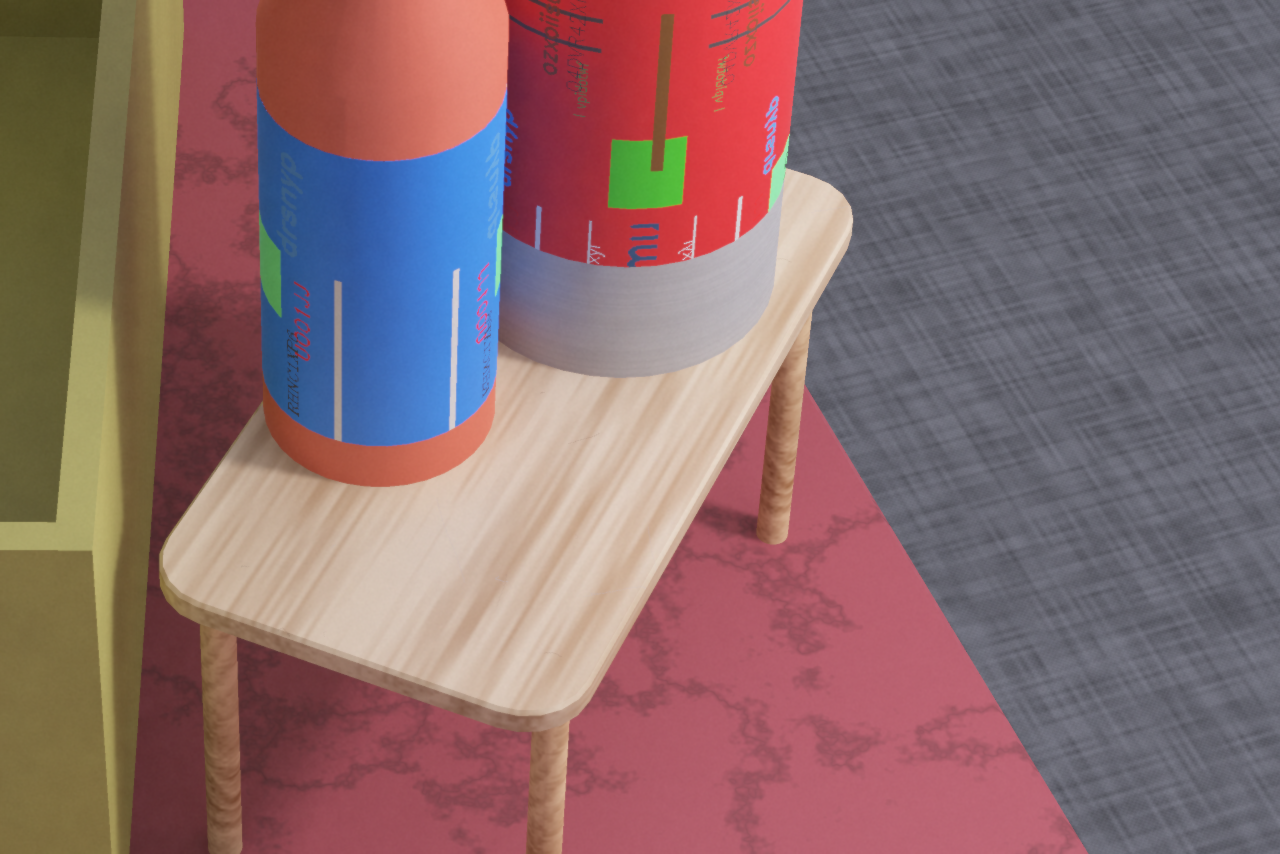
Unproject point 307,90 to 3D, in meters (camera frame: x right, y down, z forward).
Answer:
(-0.078, -0.079, 0.968)

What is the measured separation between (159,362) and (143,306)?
86 millimetres

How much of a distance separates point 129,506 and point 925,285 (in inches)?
48.24

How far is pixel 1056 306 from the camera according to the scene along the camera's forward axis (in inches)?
89.99

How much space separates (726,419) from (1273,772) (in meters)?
1.030

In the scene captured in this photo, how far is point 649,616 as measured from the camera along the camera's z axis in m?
1.195

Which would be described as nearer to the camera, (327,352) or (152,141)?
(327,352)

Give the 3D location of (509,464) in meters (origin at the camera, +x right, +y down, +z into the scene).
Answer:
(-0.034, 0.010, 1.064)

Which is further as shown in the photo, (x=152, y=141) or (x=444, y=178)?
(x=152, y=141)

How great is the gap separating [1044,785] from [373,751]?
0.189 meters

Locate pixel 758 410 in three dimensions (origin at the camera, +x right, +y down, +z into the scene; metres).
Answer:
(0.036, -0.005, 1.258)

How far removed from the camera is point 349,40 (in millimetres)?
960

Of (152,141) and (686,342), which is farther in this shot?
(152,141)

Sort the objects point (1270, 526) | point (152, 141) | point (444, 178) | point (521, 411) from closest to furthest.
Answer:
point (444, 178), point (521, 411), point (152, 141), point (1270, 526)

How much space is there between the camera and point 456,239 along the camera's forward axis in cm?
100.4

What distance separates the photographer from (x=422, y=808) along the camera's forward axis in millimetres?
1139

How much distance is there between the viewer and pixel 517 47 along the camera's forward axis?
1022 mm

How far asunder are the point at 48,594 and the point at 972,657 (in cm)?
116.1

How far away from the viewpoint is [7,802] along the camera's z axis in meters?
1.034

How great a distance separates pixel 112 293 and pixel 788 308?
7.47 inches

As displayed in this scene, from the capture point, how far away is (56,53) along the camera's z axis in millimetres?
1356

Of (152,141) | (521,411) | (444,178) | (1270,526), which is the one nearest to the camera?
(444,178)

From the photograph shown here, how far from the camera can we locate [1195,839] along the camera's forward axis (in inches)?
79.44
